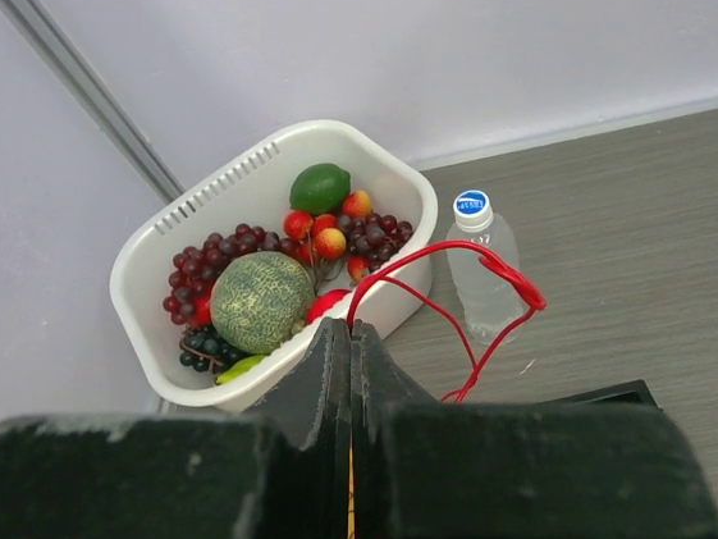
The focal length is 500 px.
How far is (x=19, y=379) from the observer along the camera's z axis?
502 mm

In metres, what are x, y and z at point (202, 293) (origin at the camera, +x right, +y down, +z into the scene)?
(-0.187, 0.029, 0.601)

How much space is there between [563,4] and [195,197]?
1.632ft

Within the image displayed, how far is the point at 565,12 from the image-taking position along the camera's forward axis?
59.3cm

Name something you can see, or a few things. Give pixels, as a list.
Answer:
- water bottle cap [471,204]

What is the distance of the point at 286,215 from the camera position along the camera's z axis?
0.690 meters

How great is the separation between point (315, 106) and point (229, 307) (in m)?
0.317

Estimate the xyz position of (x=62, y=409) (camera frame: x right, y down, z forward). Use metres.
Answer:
(-0.325, 0.152, 0.545)

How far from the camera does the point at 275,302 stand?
540 millimetres

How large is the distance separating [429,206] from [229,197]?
0.277 metres

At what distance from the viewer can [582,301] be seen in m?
0.557

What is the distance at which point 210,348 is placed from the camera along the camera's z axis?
56.7 centimetres

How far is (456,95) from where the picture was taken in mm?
681

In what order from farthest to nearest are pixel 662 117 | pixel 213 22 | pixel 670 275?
pixel 662 117 → pixel 213 22 → pixel 670 275

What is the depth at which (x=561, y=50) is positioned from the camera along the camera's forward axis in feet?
2.067

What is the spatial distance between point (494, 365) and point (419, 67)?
15.22 inches

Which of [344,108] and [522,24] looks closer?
[522,24]

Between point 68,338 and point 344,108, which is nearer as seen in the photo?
point 68,338
